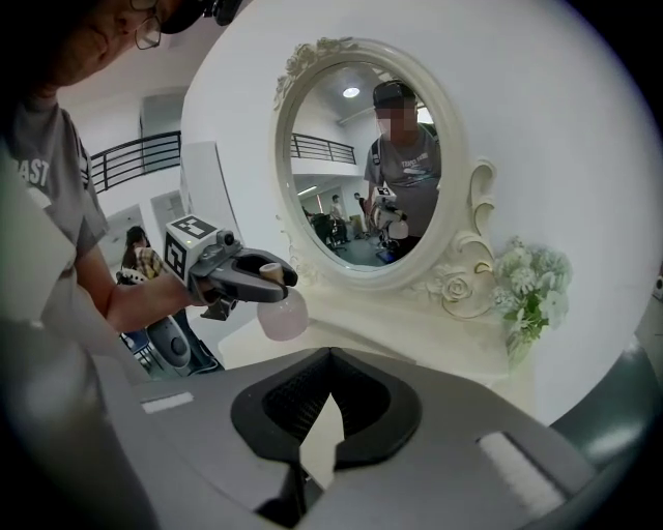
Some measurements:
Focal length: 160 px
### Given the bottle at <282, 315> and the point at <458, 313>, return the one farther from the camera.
point at <458, 313>

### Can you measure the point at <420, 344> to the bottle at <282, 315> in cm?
32.1

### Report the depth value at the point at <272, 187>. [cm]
50.5

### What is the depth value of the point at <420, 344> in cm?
32.0

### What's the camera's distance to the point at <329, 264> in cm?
53.2

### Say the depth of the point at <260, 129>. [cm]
45.1

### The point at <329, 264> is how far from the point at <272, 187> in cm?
34.4

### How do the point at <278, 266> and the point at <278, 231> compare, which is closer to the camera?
point at <278, 266>

